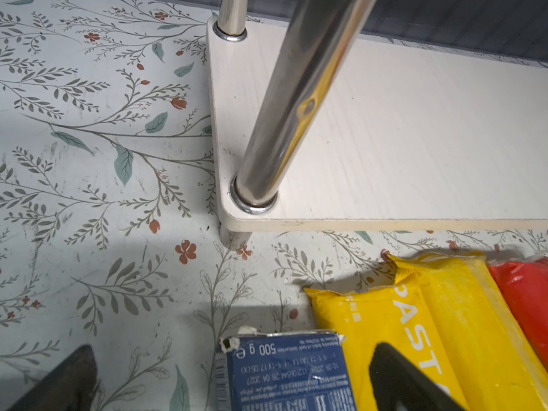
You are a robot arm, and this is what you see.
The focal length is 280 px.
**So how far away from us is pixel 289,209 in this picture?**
17.5 cm

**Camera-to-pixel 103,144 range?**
22.3 cm

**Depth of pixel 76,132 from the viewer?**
22.0 cm

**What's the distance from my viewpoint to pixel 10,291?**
15.6 cm

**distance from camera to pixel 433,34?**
54.6 cm

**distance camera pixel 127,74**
26.9 cm

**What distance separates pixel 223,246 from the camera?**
21.8 cm

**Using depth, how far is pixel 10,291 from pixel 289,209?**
18.3 cm

